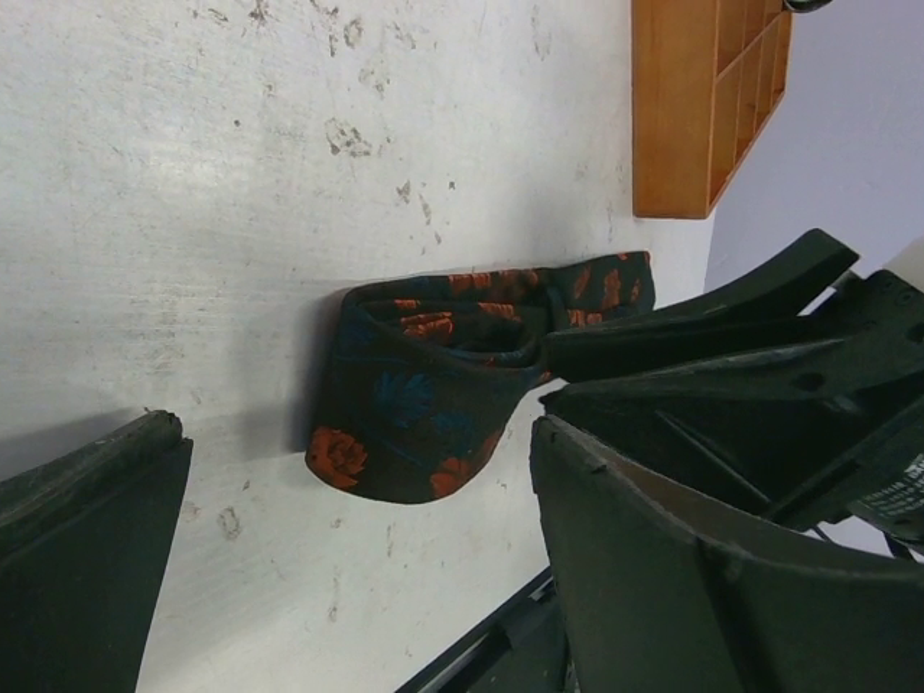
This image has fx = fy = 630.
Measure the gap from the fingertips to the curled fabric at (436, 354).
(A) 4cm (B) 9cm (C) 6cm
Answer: (A)
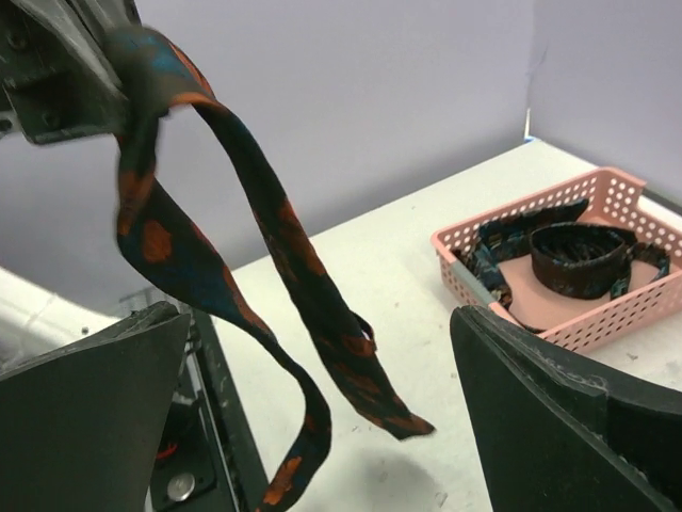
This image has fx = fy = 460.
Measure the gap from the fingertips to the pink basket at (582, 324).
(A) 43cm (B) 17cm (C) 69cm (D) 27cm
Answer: (A)
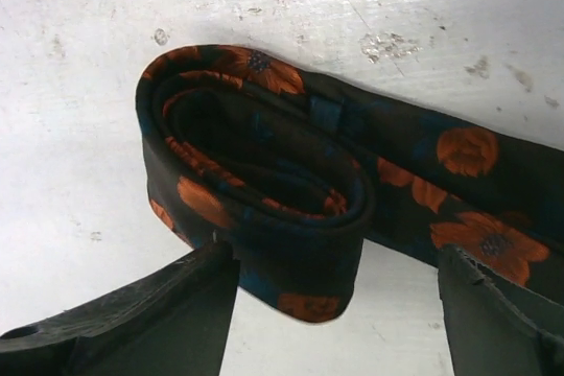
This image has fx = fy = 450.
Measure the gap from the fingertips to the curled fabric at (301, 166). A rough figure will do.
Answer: 4cm.
